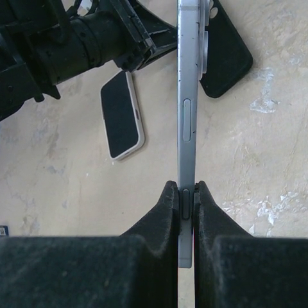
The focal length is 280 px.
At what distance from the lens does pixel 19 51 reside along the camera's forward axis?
293mm

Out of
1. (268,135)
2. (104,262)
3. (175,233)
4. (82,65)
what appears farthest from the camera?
(82,65)

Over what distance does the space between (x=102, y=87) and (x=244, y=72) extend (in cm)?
27.6

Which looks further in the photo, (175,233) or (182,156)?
(182,156)

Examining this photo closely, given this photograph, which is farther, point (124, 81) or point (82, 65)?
point (124, 81)

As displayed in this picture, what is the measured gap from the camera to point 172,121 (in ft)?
1.349

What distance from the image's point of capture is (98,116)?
0.536 metres

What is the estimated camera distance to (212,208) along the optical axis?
10.1cm

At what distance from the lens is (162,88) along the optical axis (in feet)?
1.437

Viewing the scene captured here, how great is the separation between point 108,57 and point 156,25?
0.283ft

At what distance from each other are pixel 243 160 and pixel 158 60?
22.8 cm

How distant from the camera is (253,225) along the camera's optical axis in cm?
30.3

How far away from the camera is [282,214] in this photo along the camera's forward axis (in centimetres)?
28.3

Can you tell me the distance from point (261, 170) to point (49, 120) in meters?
0.507

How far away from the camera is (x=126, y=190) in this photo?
1.482 ft

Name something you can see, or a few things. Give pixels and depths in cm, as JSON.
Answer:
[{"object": "phone", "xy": [187, 97], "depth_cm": 10.3}]

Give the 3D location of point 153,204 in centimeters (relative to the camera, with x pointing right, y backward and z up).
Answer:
(0.1, -40.9, -7.3)

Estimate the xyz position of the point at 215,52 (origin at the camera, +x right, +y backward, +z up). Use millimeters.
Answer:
(83, -367, 135)
